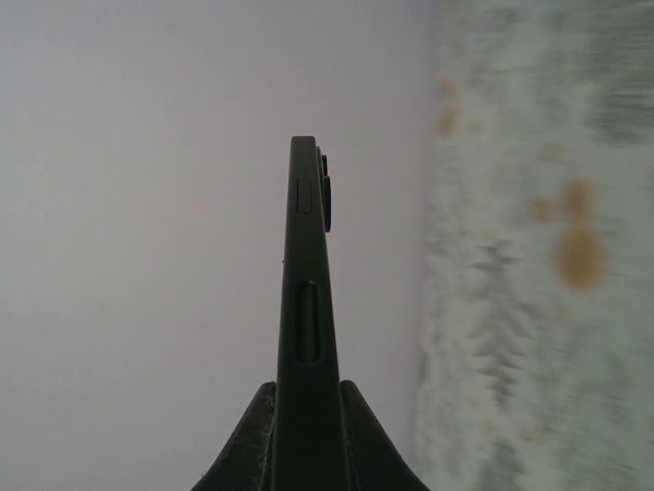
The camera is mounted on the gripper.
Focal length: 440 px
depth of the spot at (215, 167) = 53.3 centimetres
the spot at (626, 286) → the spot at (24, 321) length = 60.1 centimetres
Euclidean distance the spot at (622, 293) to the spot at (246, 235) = 39.0 centimetres
